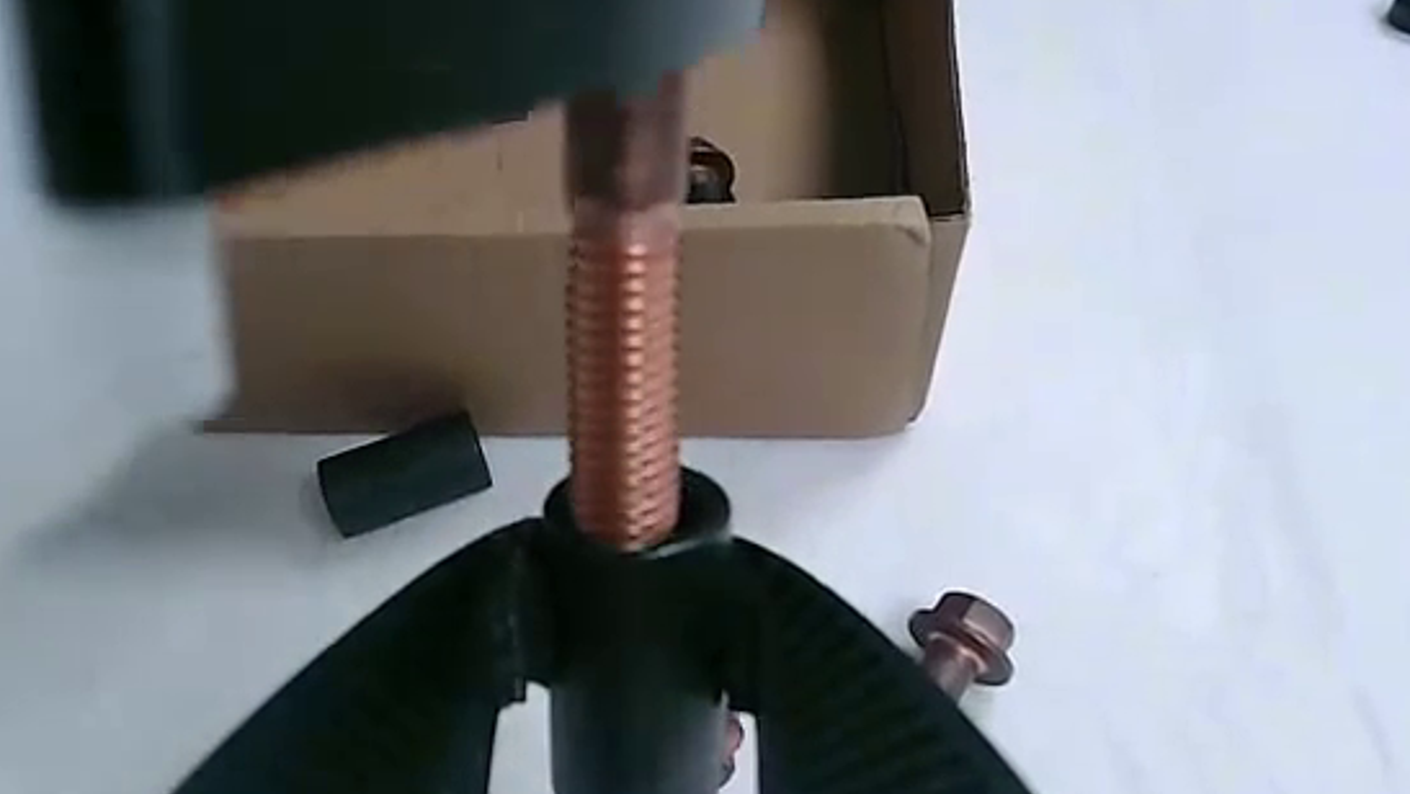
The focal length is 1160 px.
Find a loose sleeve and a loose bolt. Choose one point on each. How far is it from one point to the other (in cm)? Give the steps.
Loose sleeve: at (403, 475), depth: about 24.2 cm
Loose bolt: at (965, 632), depth: about 20.5 cm
Gap in the image plane: about 11.1 cm
Depth gap = 24.2 - 20.5 = 3.7 cm
Straight-line distance = sqrt(gap in the image plane^2 + depth gap^2) = sqrt(11.1^2 + 3.7^2) = 11.7 cm
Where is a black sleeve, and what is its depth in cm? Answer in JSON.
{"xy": [640, 710], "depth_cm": 12.4}
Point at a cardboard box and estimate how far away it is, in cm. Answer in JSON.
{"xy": [774, 328], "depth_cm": 22.7}
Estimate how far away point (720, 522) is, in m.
0.123
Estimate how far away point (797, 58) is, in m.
0.337
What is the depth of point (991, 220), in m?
0.292
